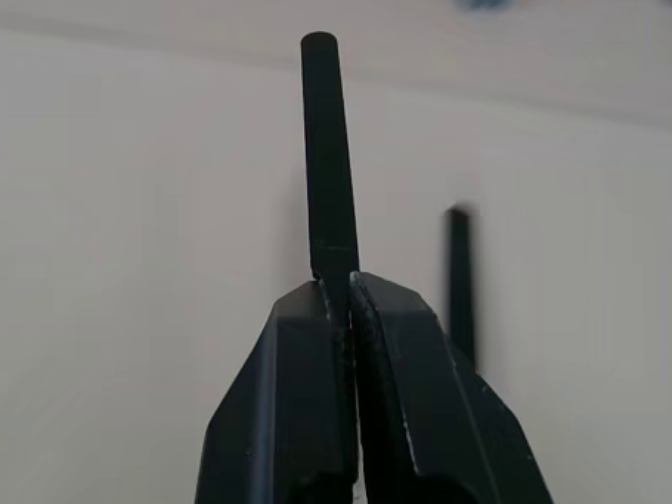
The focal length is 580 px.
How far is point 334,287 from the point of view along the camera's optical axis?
9.6 cm

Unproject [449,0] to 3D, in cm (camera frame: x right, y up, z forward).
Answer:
(6.0, 13.5, 31.2)

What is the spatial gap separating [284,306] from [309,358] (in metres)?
0.013

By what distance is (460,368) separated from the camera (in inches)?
2.76

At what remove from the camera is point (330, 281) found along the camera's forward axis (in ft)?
0.317

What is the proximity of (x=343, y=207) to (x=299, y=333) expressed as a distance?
3.7cm

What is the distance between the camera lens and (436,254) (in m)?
0.169

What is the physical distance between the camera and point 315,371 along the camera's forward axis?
0.223ft

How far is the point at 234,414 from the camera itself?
0.215ft

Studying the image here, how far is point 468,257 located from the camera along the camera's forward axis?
0.169 meters

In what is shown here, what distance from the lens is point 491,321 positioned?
15.3 centimetres

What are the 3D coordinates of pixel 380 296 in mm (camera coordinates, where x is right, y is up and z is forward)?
(6, -6, 82)

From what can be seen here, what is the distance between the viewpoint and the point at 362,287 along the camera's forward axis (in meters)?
0.087

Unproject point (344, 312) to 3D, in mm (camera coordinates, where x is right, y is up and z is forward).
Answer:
(1, -9, 92)

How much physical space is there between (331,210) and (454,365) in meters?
0.043
